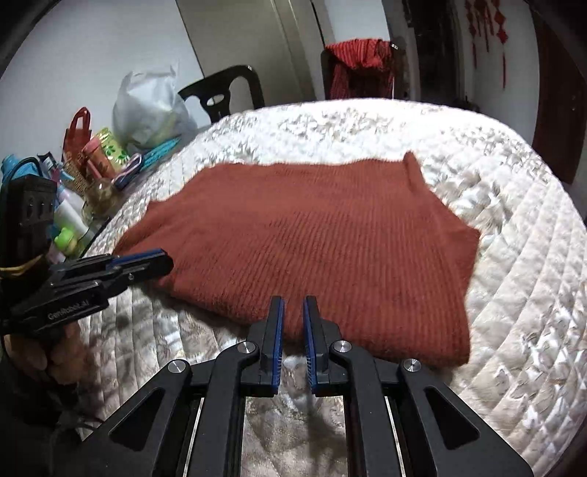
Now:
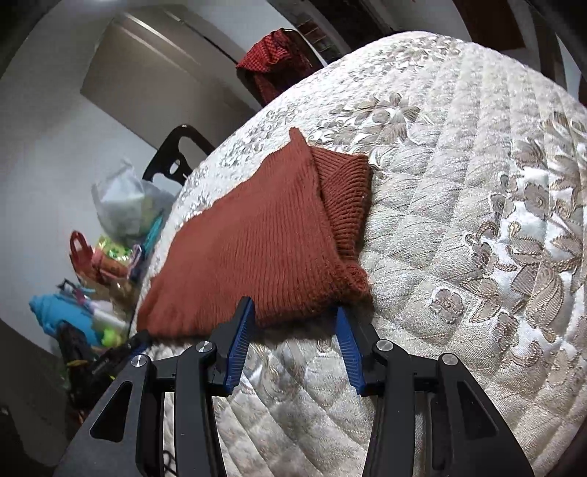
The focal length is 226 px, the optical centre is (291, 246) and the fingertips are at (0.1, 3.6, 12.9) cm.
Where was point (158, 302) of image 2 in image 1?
[156, 236]
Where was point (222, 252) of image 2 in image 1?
[283, 229]
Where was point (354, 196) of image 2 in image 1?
[471, 266]
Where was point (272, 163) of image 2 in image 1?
[373, 170]
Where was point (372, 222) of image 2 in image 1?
[470, 293]
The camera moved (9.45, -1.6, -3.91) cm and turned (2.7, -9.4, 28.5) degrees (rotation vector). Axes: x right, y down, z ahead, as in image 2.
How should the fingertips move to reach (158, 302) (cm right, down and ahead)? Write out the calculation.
Same point in image 1: (156, 236)
Lens distortion: too large to triangulate
Depth ≈ 29.2 cm
Right of the camera ≈ -20.1 cm
Down from the camera ≈ 8.5 cm
Offset = (right, down, depth) − fingertips = (-20.1, 8.5, 29.2) − (0.1, 3.6, 12.9) = (-20.2, 4.9, 16.3) cm
If I closed now, would that point be between the fingertips? no
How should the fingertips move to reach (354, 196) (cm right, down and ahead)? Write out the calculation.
Same point in image 1: (471, 266)
Lens distortion: too large to triangulate
Depth ≈ 14.2 cm
Right of the camera ≈ 4.1 cm
Down from the camera ≈ -3.3 cm
Offset = (right, down, depth) − fingertips = (4.1, -3.3, 14.2) − (0.1, 3.6, 12.9) = (4.0, -6.9, 1.3) cm
If I closed now, would that point be between the fingertips? no
